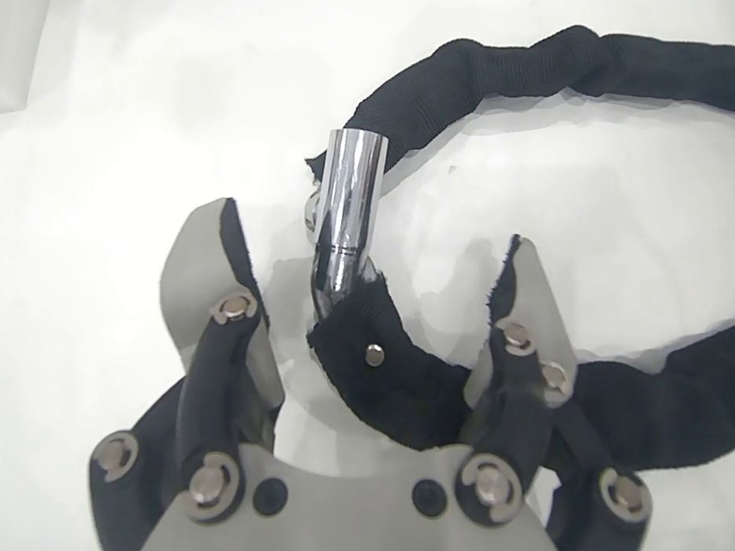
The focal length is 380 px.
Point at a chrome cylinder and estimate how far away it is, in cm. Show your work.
Location: (347, 210)
Endpoints: (327, 315), (360, 130)
Size in the image = √((360 - 327)² + (315 - 130)²) = 188 px
True size ≈ 5.5 cm
Distance from the camera = focal length · true size / size in the image = 380 · 5.5 / 188 = 11.1 cm
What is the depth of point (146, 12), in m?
0.182
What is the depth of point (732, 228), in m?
0.132
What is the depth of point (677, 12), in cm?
15.7
